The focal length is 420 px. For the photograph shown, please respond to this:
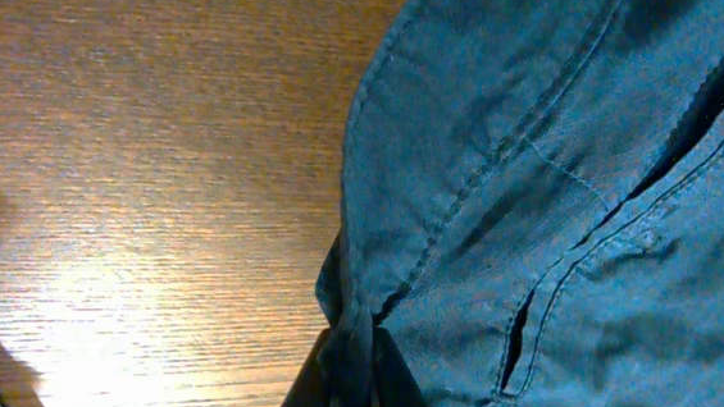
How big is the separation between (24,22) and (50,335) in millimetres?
107

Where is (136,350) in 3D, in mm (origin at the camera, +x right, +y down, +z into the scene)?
(-85, 55, 156)

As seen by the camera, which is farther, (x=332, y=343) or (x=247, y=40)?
(x=247, y=40)

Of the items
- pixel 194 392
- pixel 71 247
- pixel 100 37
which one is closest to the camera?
pixel 100 37

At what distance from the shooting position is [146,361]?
0.519ft

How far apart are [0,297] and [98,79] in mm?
86

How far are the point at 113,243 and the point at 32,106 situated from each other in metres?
0.048

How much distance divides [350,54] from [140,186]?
8.0 cm

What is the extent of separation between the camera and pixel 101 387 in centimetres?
16.0

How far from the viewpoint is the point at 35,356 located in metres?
0.152

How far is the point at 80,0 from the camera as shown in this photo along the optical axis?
116 mm

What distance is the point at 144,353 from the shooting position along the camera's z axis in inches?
6.18

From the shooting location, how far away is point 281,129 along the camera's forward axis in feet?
0.442

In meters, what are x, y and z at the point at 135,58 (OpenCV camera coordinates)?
(-0.067, -0.043, 0.122)

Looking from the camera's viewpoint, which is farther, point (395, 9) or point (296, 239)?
point (296, 239)

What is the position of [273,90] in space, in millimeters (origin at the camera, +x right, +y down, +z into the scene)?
(-28, -36, 130)

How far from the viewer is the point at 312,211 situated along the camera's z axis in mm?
146

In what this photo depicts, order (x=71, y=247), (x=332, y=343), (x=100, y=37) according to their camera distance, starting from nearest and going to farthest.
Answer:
(x=332, y=343), (x=100, y=37), (x=71, y=247)

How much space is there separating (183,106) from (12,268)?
0.272 feet

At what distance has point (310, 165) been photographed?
14.0cm

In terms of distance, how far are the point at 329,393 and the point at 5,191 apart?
0.429ft

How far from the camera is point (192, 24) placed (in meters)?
0.121

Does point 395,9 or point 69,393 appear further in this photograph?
point 69,393
